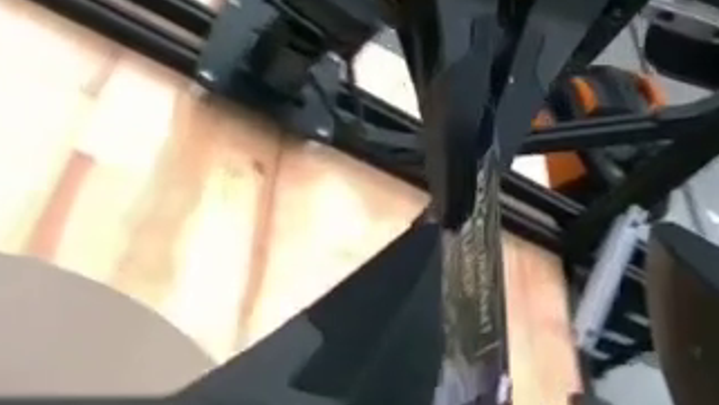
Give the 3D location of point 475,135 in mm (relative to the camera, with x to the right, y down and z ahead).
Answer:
(28, -16, 171)

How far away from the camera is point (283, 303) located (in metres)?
0.546

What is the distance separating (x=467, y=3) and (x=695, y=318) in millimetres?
113

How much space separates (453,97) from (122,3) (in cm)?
50.3

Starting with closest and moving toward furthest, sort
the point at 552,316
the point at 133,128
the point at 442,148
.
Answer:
the point at 442,148
the point at 133,128
the point at 552,316

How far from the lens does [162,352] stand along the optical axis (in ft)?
1.566

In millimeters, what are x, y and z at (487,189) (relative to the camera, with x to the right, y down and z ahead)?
(30, -3, 166)

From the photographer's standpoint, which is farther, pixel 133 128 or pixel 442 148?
pixel 133 128

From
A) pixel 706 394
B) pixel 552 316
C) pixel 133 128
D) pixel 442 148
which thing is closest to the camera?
pixel 706 394

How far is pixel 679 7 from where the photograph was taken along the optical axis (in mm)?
199

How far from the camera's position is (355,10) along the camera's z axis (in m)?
0.558

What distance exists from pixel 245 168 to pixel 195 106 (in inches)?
2.58

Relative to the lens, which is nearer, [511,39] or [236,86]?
[511,39]

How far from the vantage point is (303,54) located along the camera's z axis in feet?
1.992

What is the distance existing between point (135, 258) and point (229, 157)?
4.85 inches

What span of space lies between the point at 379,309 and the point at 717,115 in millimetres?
630

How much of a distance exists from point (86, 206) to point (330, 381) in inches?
18.63

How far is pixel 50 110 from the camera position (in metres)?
0.531

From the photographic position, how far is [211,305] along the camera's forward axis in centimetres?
51.4

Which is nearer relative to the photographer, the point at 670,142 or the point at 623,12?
the point at 623,12

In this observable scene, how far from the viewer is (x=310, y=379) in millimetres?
65

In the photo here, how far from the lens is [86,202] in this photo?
1.665 feet

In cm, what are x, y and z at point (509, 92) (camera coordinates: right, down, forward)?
(3.7, -2.7, 17.4)
